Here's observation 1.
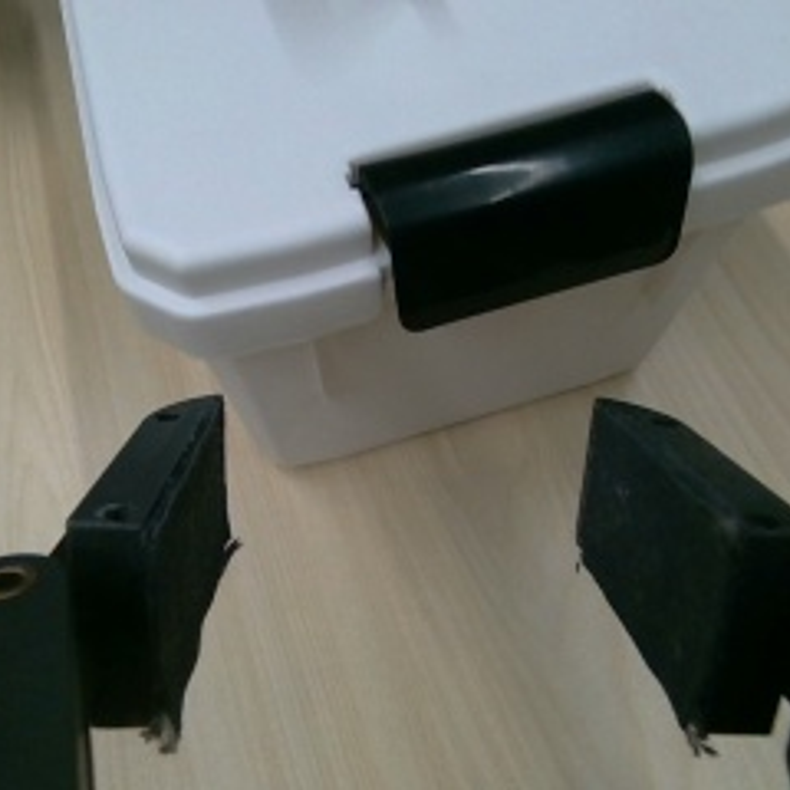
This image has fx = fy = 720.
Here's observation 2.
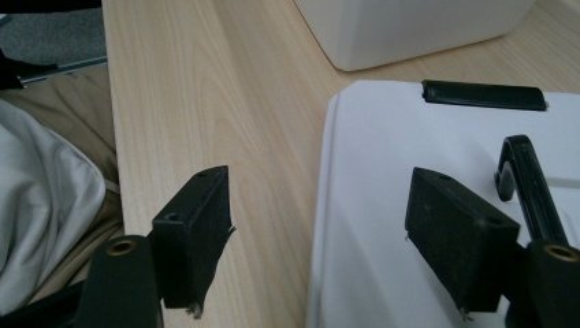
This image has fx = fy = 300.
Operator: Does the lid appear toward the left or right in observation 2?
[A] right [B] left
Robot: [A] right
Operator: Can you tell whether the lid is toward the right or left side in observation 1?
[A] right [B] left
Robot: [B] left
